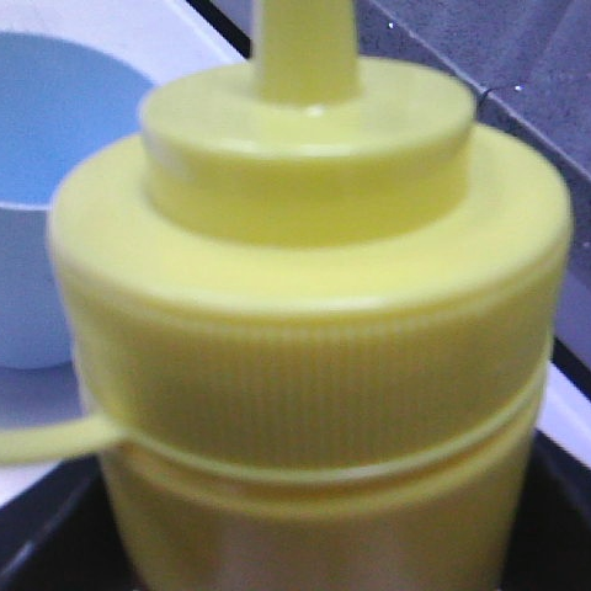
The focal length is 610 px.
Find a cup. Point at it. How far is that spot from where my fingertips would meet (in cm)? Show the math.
Where the fingertips would meet: at (331, 447), depth ≈ 11.7 cm
Cup: at (22, 105), depth ≈ 18.4 cm
Ahead = object depth - fingertip depth = 18.4 - 11.7 = 6.7 cm
Right of the fingertips ≈ -9.1 cm
Down from the fingertips ≈ -8.5 cm
Distance = √(ahead² + right² + down²) = √(6.7² + (-9.1)² + (-8.5)²) = 14.1 cm
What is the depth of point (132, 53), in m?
0.413
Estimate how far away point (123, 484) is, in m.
0.070
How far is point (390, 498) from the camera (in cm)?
6.3
